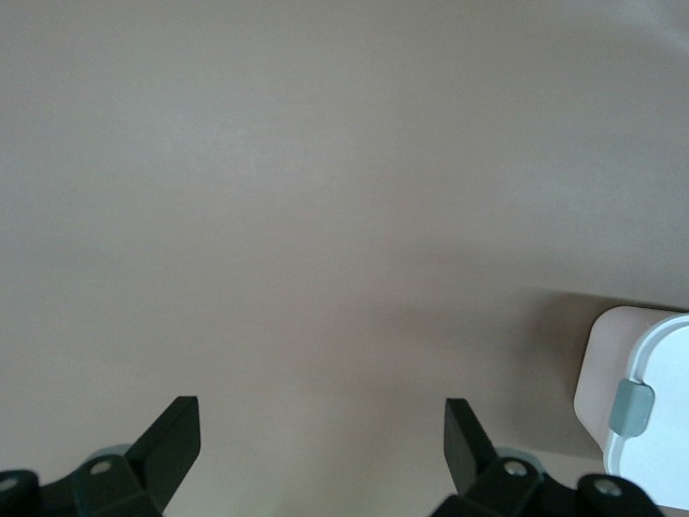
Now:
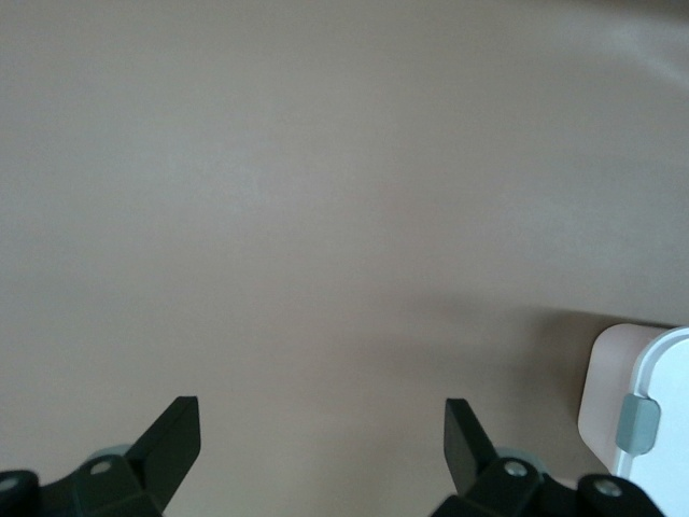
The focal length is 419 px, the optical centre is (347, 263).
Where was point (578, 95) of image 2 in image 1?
[589, 69]
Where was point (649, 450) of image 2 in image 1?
[641, 433]
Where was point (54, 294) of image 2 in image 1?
[57, 277]
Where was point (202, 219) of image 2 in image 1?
[201, 201]
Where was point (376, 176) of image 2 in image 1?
[376, 156]
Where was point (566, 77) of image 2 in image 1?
[577, 49]
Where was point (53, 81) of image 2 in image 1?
[40, 58]
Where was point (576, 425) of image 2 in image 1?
[572, 403]
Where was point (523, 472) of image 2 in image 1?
on the gripper
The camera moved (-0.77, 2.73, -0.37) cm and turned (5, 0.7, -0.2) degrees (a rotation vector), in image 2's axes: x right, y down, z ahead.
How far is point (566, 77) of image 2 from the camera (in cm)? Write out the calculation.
Match in image 1: (577, 49)
Lens distortion: small
Without the rotation = (577, 49) rotated by (-5, -0.7, 0.2) degrees = (562, 95)
Parallax in y = 95 - 77 = 18 px
Pixels from centre = 95 - 263 = -168 px
Depth = (focal length * move down - pixels from centre * move ahead) / parallax = (419 * 2.73 - (-168) * (-0.37)) / 18 = (1143.87 - 62.16) / 18 = 1081.71 / 18 = 60.1 cm
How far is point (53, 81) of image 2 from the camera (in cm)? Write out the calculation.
Match in image 1: (40, 58)
Lens distortion: small
Without the rotation = (40, 58) rotated by (-5, -0.7, 0.2) degrees = (45, 99)
Parallax in y = 99 - 81 = 18 px
Pixels from centre = 99 - 263 = -164 px
Depth = (focal length * move down - pixels from centre * move ahead) / parallax = (419 * 2.73 - (-164) * (-0.37)) / 18 = (1143.87 - 60.68) / 18 = 1083.19 / 18 = 60.2 cm
